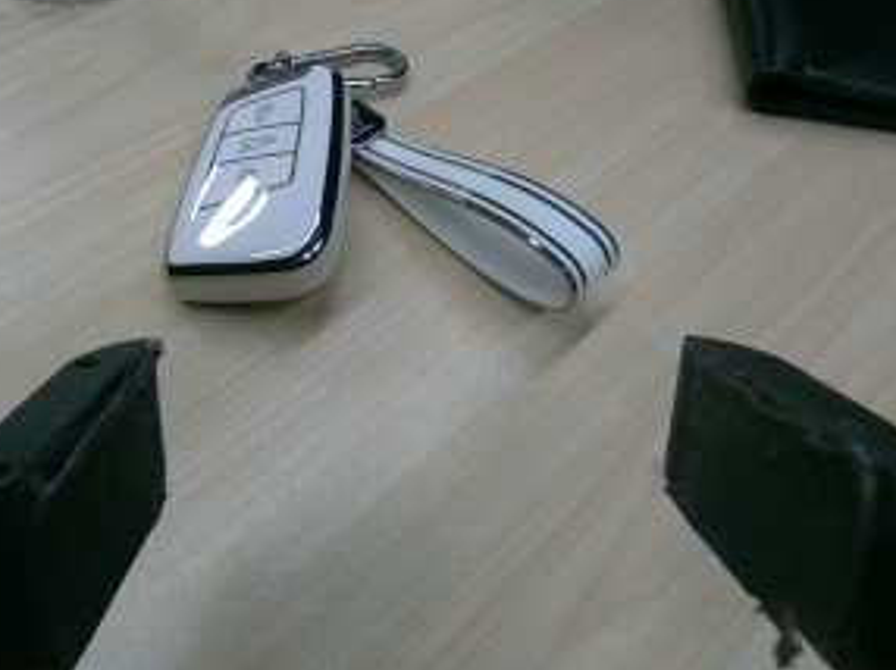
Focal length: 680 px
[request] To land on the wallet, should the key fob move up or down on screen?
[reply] up
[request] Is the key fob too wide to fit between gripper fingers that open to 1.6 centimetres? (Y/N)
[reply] Y
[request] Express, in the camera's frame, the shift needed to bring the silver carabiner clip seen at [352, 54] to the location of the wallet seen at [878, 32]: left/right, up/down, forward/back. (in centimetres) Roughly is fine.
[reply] 17 centimetres right, 1 centimetre up, 0 centimetres forward
